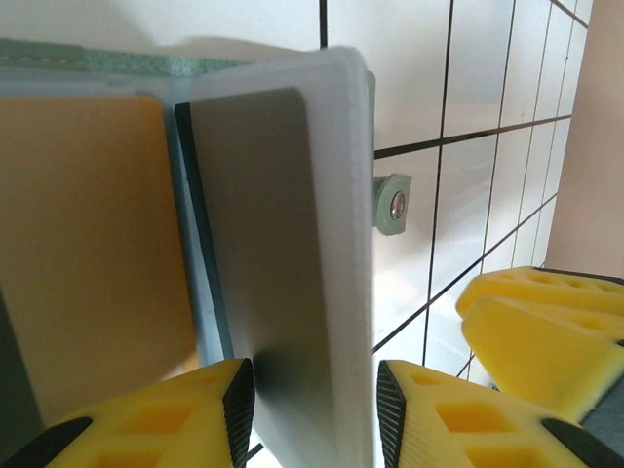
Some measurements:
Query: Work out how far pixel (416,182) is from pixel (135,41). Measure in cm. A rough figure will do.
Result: approximately 15 centimetres
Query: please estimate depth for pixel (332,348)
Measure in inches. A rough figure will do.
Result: approximately 3 inches
